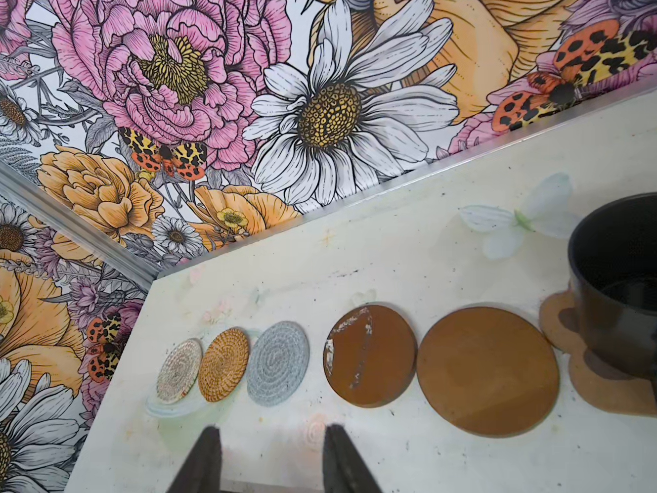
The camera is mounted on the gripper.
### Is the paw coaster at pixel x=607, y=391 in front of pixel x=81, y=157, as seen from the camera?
Yep

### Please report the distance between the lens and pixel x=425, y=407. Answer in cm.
I'd estimate 33.8 cm.

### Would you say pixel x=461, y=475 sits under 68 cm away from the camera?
Yep

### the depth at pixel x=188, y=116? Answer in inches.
It's roughly 19.6 in from the lens.

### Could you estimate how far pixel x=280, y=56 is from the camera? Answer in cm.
43.1 cm.

